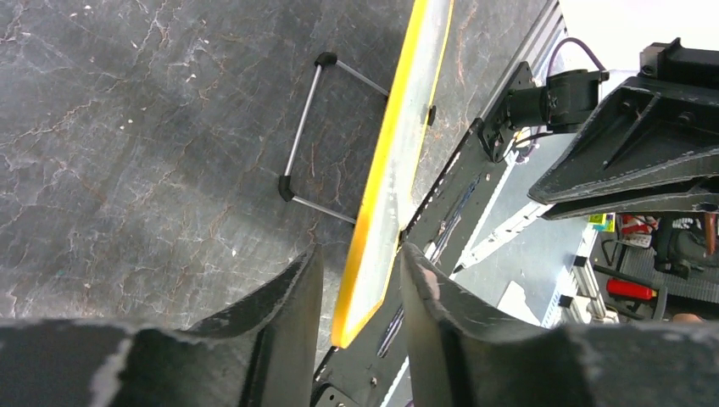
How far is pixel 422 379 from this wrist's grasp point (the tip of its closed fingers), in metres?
0.066

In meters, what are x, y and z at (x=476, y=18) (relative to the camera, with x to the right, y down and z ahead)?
(0.167, -0.281, 0.550)

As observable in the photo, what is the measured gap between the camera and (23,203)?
0.233m

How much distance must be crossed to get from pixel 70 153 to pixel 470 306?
28.3 centimetres

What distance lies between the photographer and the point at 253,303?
8.8 cm

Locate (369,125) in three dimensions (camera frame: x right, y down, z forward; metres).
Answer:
(0.005, -0.090, 0.422)

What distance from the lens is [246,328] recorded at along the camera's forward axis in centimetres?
7.0

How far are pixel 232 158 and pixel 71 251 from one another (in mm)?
133

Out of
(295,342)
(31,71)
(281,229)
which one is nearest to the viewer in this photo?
(295,342)

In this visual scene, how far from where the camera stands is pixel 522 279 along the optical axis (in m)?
0.698

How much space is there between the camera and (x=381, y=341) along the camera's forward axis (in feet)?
1.489

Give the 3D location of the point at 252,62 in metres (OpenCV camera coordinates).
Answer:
(-0.101, -0.127, 0.326)

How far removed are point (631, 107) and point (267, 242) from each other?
0.971 feet

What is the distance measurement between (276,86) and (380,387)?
1.219 feet

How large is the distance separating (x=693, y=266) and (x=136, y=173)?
171.95 inches

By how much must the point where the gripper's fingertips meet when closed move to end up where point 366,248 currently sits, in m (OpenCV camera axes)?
(0.003, 0.000, 0.008)

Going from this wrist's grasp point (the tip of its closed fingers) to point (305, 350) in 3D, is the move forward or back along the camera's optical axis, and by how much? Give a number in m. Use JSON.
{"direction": "back", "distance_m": 0.046}

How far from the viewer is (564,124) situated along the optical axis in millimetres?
530

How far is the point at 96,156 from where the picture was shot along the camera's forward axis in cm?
25.6

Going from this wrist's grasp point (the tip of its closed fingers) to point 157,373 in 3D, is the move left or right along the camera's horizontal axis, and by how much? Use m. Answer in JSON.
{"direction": "left", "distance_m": 0.020}

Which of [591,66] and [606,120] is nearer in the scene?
[606,120]

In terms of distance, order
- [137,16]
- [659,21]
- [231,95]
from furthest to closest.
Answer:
[659,21], [231,95], [137,16]

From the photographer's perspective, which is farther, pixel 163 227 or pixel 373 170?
pixel 163 227

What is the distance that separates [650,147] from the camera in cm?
19.0

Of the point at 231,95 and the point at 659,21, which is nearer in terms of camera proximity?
the point at 231,95

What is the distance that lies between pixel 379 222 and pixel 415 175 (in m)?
0.314

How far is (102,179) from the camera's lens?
260 mm
